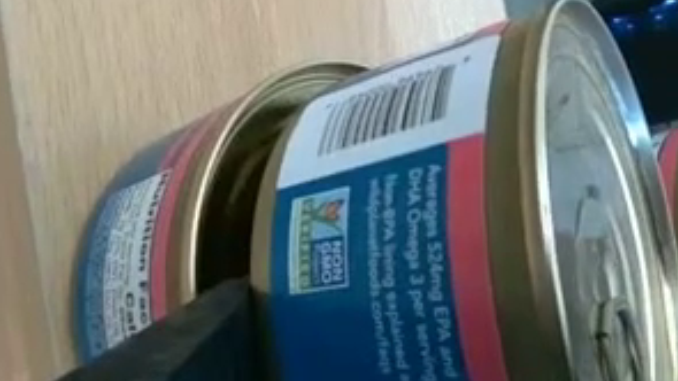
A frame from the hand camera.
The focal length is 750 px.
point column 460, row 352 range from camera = 8.7 cm
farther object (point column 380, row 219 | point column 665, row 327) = point column 665, row 327
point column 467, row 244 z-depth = 8.6 cm
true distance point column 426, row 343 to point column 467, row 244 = 1.3 cm
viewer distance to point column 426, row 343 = 8.9 cm
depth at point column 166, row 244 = 12.0 cm
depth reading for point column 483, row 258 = 8.5 cm
